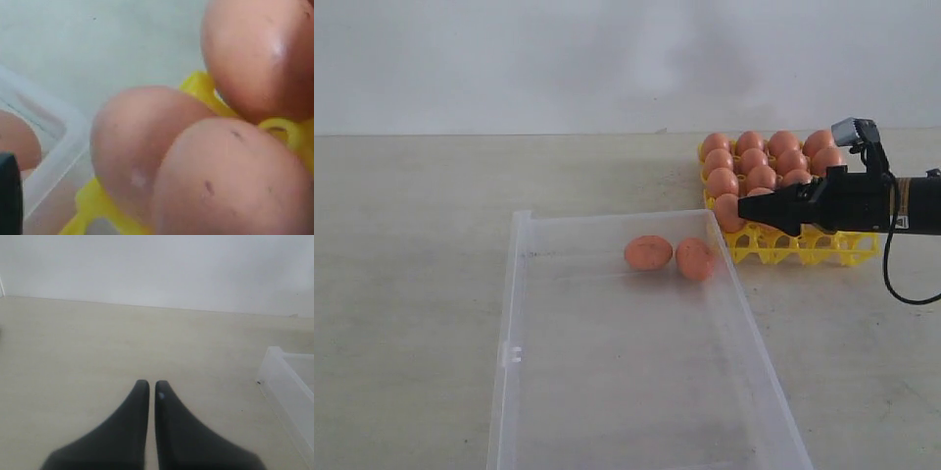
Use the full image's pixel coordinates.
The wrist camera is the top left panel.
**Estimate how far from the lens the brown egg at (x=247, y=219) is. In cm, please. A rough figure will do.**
~9 centimeters

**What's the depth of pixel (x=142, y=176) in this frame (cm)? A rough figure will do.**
~13 centimeters

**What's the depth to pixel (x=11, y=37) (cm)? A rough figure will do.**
~37 centimeters

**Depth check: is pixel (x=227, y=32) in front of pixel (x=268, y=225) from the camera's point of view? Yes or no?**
No

